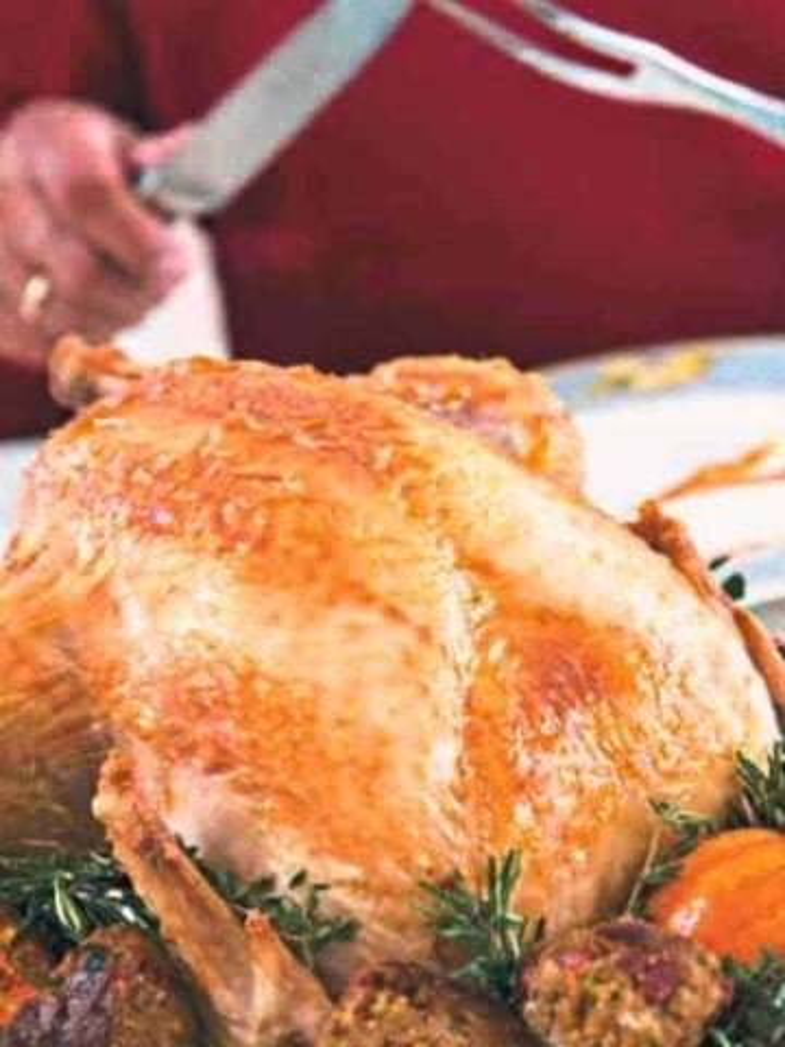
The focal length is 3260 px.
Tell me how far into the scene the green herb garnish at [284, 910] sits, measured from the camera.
The green herb garnish at [284, 910] sits about 1.24 metres away.
